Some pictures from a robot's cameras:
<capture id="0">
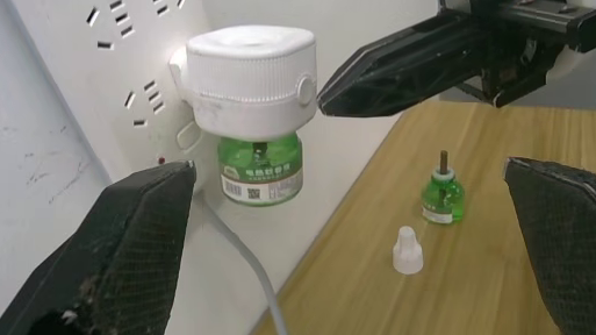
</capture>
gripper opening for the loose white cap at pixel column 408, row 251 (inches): 1.0
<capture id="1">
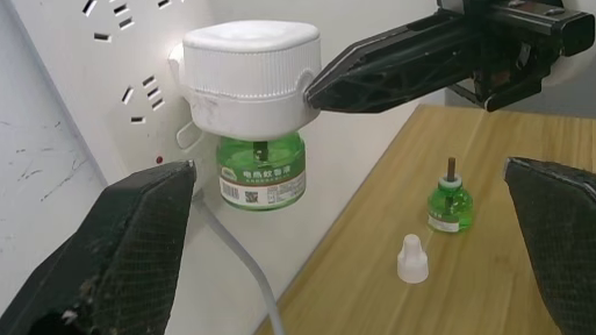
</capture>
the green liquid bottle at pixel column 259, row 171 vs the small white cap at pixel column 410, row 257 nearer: green liquid bottle
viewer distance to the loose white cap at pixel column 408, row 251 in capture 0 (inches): 16.2
